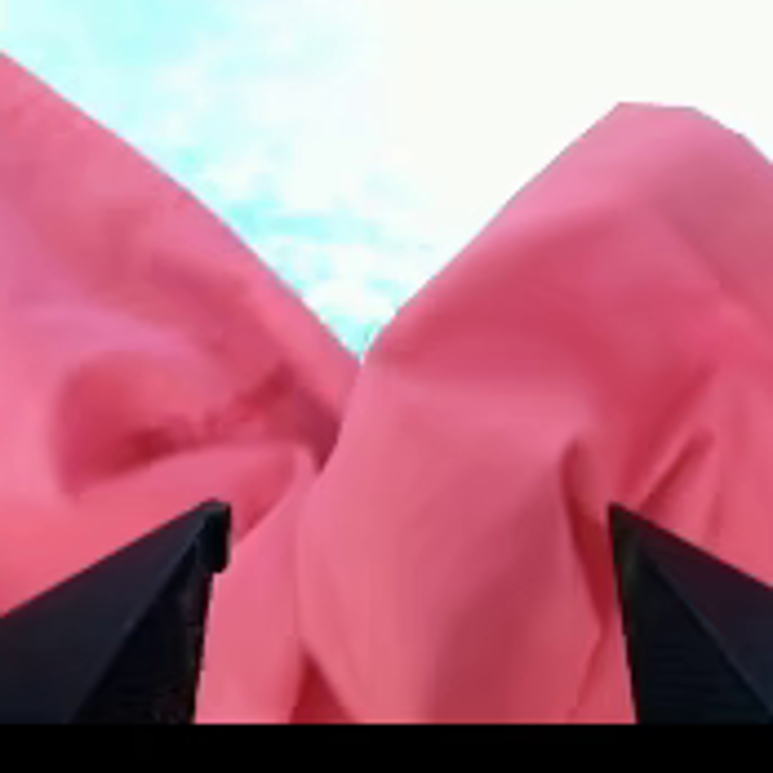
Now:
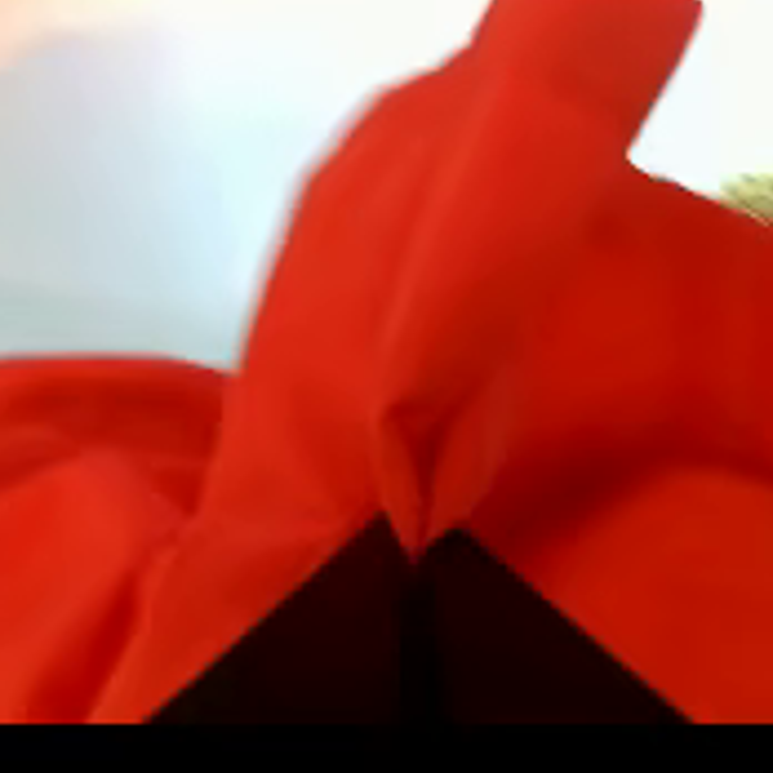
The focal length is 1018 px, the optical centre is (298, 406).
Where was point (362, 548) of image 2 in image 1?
on the gripper
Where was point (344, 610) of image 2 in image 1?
on the gripper
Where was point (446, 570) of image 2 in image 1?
on the gripper
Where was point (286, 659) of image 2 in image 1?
on the gripper
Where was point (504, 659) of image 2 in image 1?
on the gripper
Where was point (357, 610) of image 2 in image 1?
on the gripper
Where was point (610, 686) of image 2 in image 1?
on the gripper
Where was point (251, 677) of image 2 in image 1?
on the gripper
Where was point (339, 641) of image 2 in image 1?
on the gripper
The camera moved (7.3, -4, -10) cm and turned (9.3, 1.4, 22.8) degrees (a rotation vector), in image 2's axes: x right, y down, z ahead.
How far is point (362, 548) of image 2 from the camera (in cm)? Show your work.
Match in image 1: it moves with the camera, so can't triangulate
Depth ≈ 14.3 cm
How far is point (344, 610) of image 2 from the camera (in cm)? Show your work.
Match in image 1: it moves with the camera, so can't triangulate
Depth ≈ 12.3 cm
